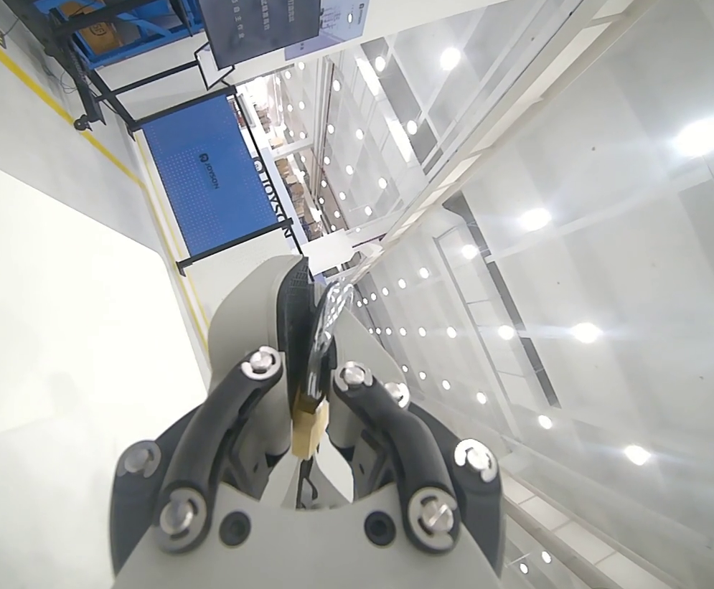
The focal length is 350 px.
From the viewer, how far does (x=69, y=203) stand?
1.551 m

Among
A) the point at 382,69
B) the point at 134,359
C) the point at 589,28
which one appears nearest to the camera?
the point at 134,359

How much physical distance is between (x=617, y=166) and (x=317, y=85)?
6.998 m

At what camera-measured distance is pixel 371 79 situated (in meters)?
7.967

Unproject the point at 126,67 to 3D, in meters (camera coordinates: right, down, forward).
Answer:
(-1.807, -1.800, 2.413)

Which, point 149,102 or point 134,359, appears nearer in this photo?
point 134,359

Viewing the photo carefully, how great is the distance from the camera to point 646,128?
515.9cm

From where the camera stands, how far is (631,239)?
5.800 metres

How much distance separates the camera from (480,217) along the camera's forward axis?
8.002 m

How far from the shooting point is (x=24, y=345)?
0.238m

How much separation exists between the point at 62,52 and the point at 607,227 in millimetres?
7324

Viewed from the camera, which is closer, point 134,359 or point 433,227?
point 134,359

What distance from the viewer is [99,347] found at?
342mm

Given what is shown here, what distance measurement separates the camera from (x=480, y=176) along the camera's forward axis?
7689 mm

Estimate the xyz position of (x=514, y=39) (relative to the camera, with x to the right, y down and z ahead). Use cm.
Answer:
(253.4, -409.8, 555.6)

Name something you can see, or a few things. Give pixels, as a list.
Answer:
- lock [306,430]

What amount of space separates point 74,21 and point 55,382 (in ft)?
8.338

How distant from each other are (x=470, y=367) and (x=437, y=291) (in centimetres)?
216.1
